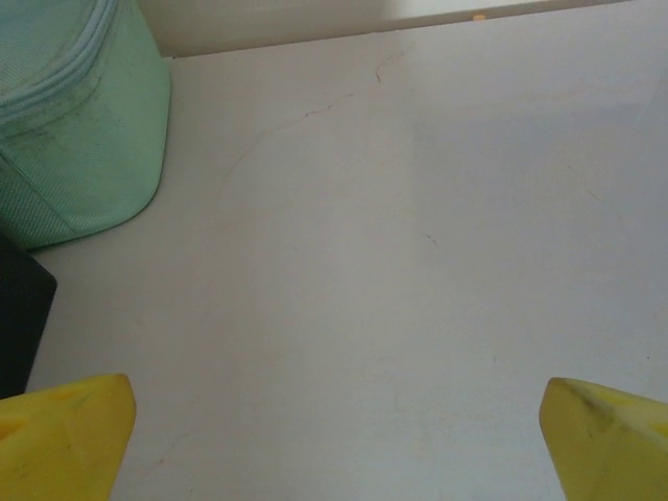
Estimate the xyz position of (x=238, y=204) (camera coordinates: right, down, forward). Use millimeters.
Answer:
(-57, -28, 250)

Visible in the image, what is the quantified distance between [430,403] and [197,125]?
10.21 inches

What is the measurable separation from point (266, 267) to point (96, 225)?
111 millimetres

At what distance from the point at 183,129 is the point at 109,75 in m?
0.088

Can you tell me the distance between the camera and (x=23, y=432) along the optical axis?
2.62 inches

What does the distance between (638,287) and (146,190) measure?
26.5 centimetres

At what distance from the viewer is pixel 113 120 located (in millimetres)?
223

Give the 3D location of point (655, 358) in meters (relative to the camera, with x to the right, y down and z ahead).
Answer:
(0.127, 0.043, 0.160)

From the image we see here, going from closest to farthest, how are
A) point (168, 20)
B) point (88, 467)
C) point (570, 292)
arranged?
point (88, 467) < point (570, 292) < point (168, 20)

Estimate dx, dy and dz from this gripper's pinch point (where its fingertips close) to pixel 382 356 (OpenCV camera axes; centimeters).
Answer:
(2.0, 1.2, 8.2)

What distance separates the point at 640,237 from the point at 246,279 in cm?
19.5

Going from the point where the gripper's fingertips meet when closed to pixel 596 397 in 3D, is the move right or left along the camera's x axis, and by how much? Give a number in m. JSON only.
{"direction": "right", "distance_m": 0.050}

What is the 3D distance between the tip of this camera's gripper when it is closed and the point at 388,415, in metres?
0.076

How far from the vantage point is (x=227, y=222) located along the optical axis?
0.790ft

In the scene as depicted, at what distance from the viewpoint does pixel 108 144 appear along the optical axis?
222 millimetres

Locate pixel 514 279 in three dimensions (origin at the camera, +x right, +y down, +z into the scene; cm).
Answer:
(8.5, 1.3, 19.1)

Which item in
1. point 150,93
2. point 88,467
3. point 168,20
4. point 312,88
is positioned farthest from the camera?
point 168,20

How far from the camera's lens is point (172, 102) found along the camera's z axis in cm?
33.9

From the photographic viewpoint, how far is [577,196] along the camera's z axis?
21.7 cm

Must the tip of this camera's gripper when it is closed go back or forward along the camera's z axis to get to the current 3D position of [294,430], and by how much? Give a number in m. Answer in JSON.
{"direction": "forward", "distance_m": 0.068}

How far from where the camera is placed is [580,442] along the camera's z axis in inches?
3.17

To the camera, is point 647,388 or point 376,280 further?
point 376,280

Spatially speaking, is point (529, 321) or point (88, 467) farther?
point (529, 321)

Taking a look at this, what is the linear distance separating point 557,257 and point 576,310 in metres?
0.029

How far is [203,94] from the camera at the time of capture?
34.2 centimetres

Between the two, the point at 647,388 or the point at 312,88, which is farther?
the point at 312,88

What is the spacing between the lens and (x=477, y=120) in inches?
10.64
